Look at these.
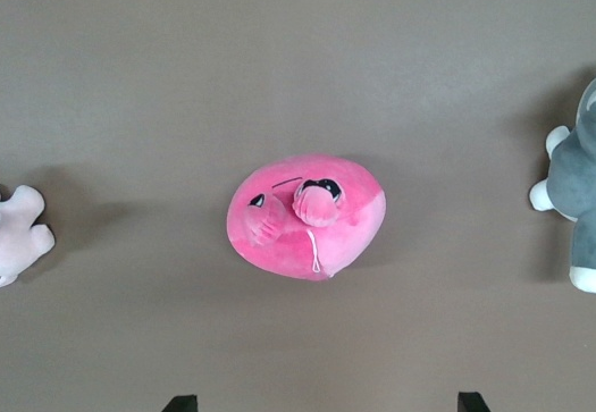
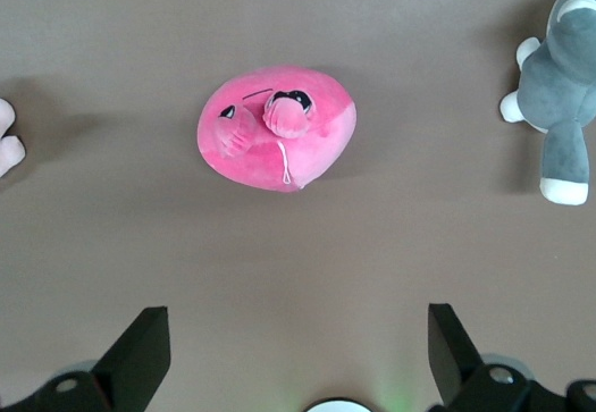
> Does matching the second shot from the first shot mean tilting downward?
Yes.
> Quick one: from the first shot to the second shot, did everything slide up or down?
Up.
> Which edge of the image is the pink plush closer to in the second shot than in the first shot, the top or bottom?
Top.
